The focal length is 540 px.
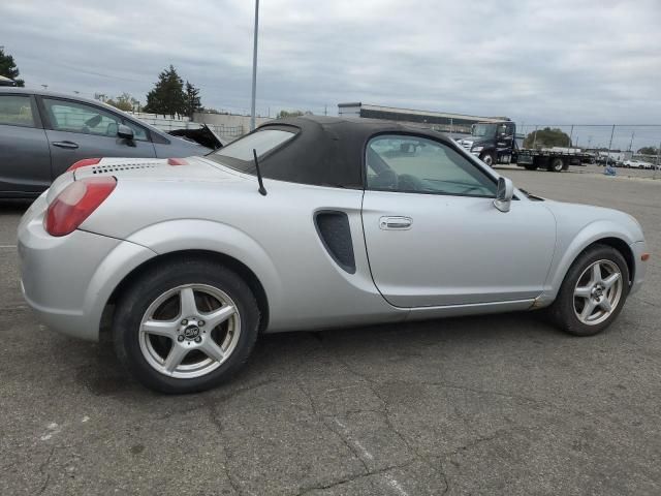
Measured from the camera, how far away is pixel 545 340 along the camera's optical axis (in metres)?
3.71

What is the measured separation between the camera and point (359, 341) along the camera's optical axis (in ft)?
11.4

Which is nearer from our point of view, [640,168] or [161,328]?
[161,328]

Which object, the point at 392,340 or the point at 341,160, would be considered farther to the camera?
the point at 392,340

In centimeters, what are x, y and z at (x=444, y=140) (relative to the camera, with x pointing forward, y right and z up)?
(337, 72, 68)

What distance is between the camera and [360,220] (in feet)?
9.41

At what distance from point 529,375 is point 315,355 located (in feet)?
4.14

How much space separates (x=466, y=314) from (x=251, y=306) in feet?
4.72

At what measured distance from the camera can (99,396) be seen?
2.58m

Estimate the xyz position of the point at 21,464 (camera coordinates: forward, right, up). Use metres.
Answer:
(2.05, -1.18, -0.83)

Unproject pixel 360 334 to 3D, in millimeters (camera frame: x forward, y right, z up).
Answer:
(3588, 204, -577)

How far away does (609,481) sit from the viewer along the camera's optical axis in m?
2.22

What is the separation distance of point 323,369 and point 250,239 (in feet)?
3.03

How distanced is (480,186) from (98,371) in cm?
246

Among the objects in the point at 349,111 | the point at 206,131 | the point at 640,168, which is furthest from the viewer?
the point at 640,168

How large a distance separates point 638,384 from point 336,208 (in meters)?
2.05

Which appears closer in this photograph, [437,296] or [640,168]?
[437,296]

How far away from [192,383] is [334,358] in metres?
0.91

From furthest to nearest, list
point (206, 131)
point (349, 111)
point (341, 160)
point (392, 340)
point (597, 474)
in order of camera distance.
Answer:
point (349, 111) > point (206, 131) > point (392, 340) > point (341, 160) > point (597, 474)

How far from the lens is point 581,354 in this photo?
11.5ft

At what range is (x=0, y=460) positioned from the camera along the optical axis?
6.78 ft

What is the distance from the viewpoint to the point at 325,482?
82.4 inches

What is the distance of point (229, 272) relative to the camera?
2.59 metres
